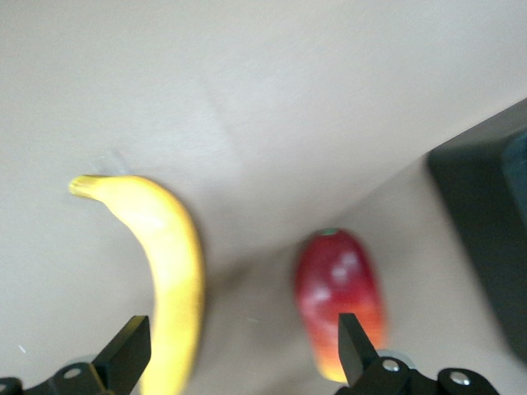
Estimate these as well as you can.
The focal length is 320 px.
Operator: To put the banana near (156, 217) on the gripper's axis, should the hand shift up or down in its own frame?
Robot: Up.
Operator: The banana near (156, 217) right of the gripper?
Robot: Nope.
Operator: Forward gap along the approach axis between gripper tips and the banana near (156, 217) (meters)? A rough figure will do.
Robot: 0.07 m.
